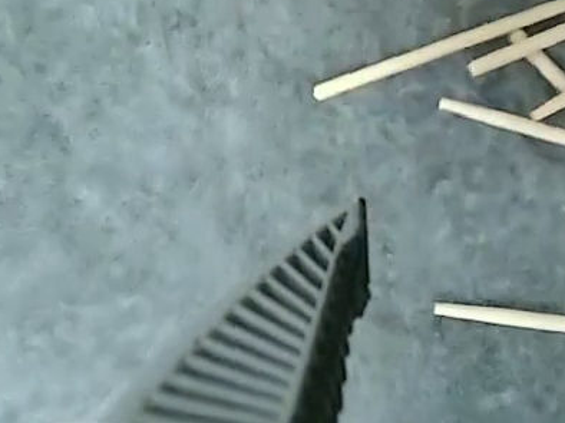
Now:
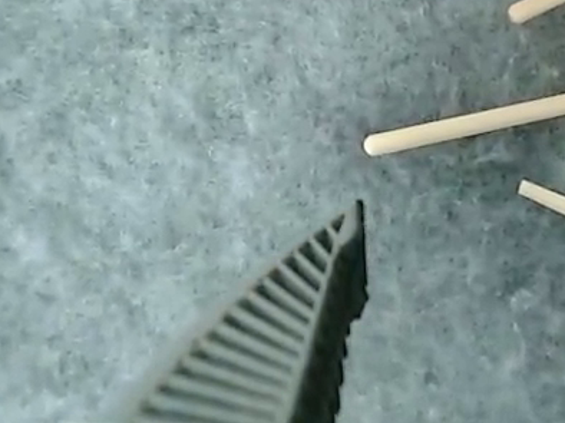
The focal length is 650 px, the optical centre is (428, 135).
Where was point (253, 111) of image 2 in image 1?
[234, 80]
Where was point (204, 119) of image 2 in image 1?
[198, 91]
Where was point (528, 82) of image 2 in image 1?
[428, 30]
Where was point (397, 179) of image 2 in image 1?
[344, 114]
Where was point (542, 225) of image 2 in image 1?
[451, 134]
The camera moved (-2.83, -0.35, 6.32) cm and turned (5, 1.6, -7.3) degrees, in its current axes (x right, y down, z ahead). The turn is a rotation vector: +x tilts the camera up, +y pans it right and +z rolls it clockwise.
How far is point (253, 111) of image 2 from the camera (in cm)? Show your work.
Match in image 1: (234, 80)
Lens distortion: small
Corrected for the turn = (234, 80) rotated by (-5, -1.6, 7.3) degrees = (220, 111)
Shift in x = 220 - 253 = -33 px
Pixels from centre = 220 - 428 = -208 px
Depth = (focal length * move right - pixels from centre * move ahead) / shift = (650 * (-2.83) - (-208) * 6.32) / (-33) = (-1839.5 - (-1314.56)) / (-33) = -524.94 / (-33) = 15.9 cm
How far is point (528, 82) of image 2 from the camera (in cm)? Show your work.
Match in image 1: (428, 30)
Lens distortion: small
Corrected for the turn = (428, 30) rotated by (-5, -1.6, 7.3) degrees = (420, 87)
Shift in x = 420 - 528 = -108 px
Pixels from centre = 420 - 428 = -8 px
Depth = (focal length * move right - pixels from centre * move ahead) / shift = (650 * (-2.83) - (-8) * 6.32) / (-108) = (-1839.5 - (-50.56)) / (-108) = -1788.94 / (-108) = 16.6 cm
